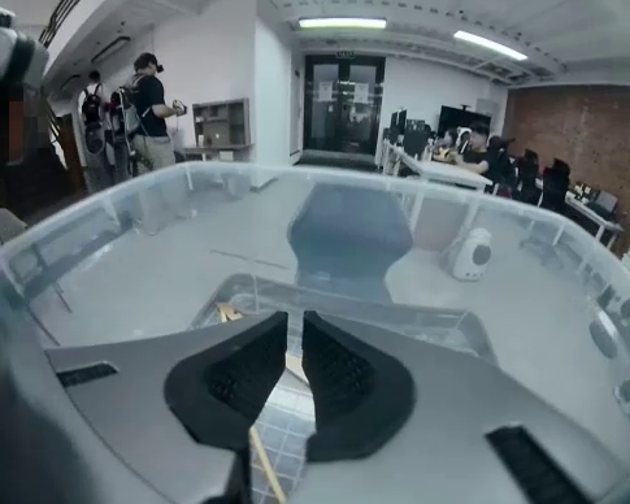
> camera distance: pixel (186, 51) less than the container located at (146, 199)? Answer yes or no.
no
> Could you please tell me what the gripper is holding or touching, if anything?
Nothing that can be clearly seen.
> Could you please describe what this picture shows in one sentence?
A wide-angle view from a gripper with two black fingers shows a translucent plastic bin in front of it, with an office beyond where some people are standing and others are sitting at desks.
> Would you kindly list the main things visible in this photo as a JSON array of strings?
["black gripper fingers", "translucent plastic bin", "wire basket or tray", "thin wooden-looking pieces", "white rounded device", "people", "desks", "office chairs", "monitors", "shelf unit", "dark glass doors", "ceiling lights", "brick wall"]
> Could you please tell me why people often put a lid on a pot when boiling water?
A lid traps heat, so the water boils faster and uses less energy.
